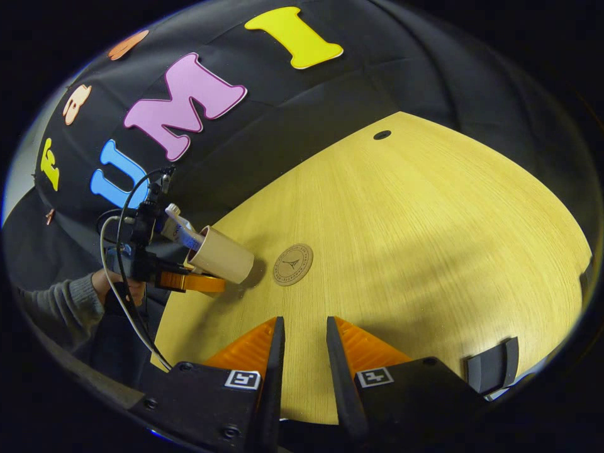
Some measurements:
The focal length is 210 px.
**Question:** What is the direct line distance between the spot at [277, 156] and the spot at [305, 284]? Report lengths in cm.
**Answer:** 50.5 cm.

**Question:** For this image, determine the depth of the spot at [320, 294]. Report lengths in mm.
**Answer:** 260 mm.

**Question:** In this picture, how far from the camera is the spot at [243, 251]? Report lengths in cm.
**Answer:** 34.0 cm.

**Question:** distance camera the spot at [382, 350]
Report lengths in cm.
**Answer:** 9.0 cm.

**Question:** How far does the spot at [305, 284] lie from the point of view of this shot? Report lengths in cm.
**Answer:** 29.1 cm.

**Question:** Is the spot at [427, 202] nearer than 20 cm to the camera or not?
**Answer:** No.

